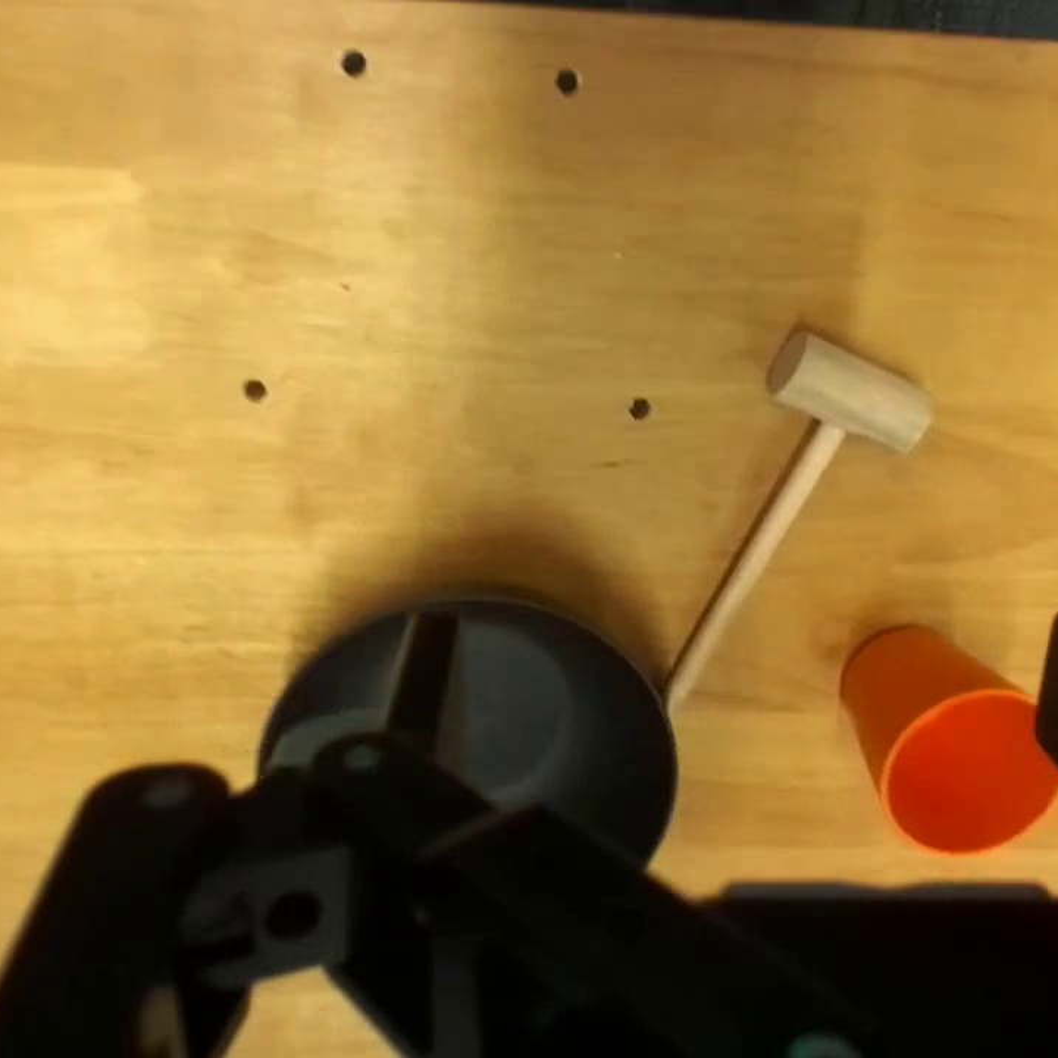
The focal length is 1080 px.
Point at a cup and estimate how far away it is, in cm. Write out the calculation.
Location: (969, 781)
Endpoints: (907, 626), (995, 847)
Span in pixels = sqrt((995 - 907)^2 + (847 - 626)^2) = 238 px
Physical span: about 10.0 cm
Distance = focal length * physical span / span in pixels = 1080 * 10.0 / 238 = 45.4 cm
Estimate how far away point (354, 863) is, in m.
0.109
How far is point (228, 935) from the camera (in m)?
0.111
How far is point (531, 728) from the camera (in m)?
0.504
